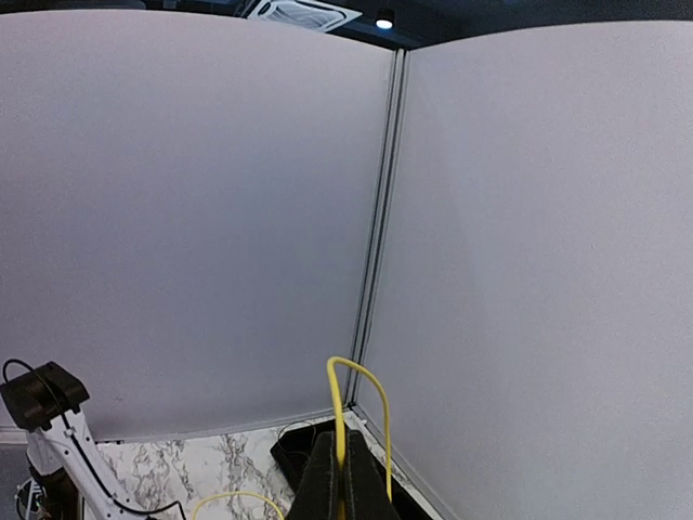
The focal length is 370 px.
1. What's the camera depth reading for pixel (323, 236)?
About 34.3 in
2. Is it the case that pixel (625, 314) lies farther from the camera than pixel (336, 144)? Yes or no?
No
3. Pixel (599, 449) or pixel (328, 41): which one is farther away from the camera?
Pixel (328, 41)
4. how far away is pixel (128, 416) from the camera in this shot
About 30.2 in
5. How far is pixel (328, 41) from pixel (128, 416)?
About 39.6 in
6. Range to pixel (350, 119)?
About 32.2 in
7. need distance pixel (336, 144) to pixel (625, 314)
About 26.2 in
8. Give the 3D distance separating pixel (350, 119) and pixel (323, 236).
About 11.0 in
